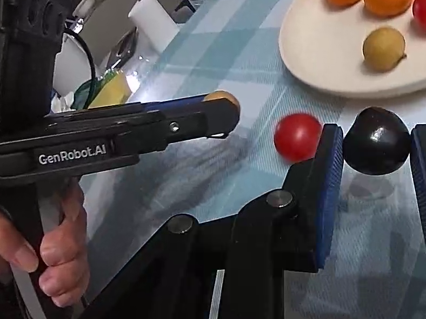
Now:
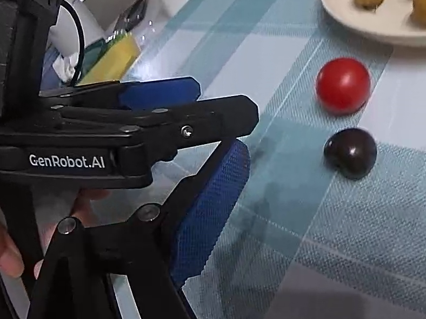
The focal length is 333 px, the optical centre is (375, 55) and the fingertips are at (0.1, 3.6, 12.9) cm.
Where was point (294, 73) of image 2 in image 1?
[261, 121]
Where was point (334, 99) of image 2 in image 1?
[289, 151]
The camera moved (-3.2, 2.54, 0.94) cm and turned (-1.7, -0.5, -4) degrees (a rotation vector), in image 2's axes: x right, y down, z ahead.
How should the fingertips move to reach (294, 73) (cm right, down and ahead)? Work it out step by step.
Same point in image 1: (261, 121)
Lens distortion: too large to triangulate
Estimated depth ~ 24.2 cm
Right of the camera = (x - centre x) * depth / focal length = (294 - 375) * 24.2 / 333 = -5.9 cm
Down from the camera = (y - centre y) * depth / focal length = (73 - 55) * 24.2 / 333 = 1.3 cm
Offset = (right, down, depth) - fingertips = (-5.9, 1.3, 24.2) - (0.1, 3.6, 12.9) = (-6.0, -2.3, 11.3) cm
Between the fingers? no
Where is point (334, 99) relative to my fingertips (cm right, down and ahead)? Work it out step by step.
Same point in image 1: (289, 151)
Lens distortion: too large to triangulate
Estimated depth ~ 18.7 cm
Right of the camera = (x - centre x) * depth / focal length = (334 - 375) * 18.7 / 333 = -2.3 cm
Down from the camera = (y - centre y) * depth / focal length = (99 - 55) * 18.7 / 333 = 2.5 cm
Offset = (right, down, depth) - fingertips = (-2.3, 2.5, 18.7) - (0.1, 3.6, 12.9) = (-2.4, -1.1, 5.8) cm
Between the fingers? no
